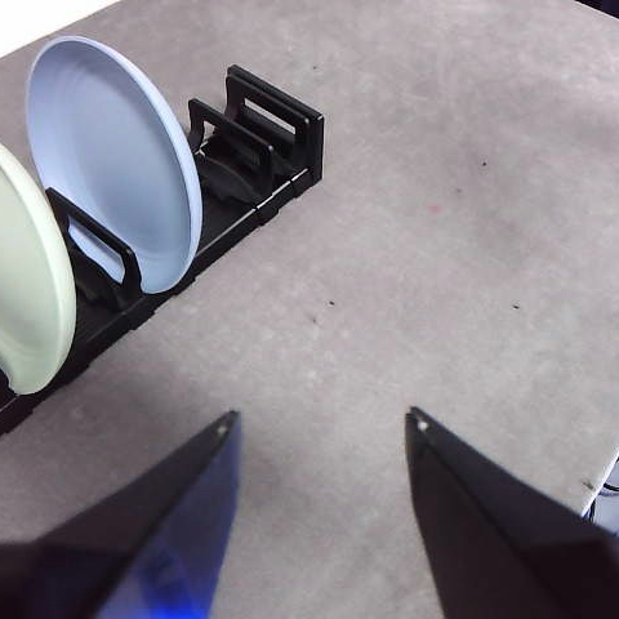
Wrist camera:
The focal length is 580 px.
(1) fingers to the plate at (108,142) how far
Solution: approximately 415mm
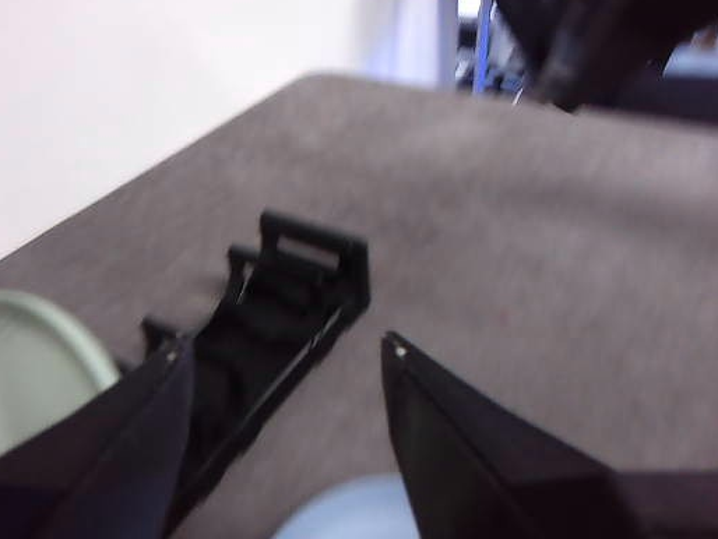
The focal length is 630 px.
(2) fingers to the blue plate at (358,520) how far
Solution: approximately 346mm
